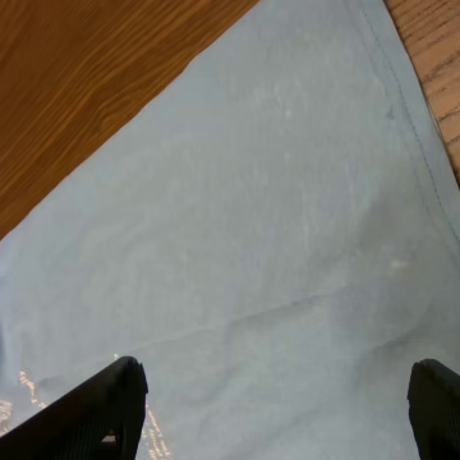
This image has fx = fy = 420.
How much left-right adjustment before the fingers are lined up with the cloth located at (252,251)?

1.4 cm left to line up with the cloth.

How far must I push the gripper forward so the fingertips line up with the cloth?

It's 13.8 cm.

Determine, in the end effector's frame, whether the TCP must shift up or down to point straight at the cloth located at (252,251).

It's down.

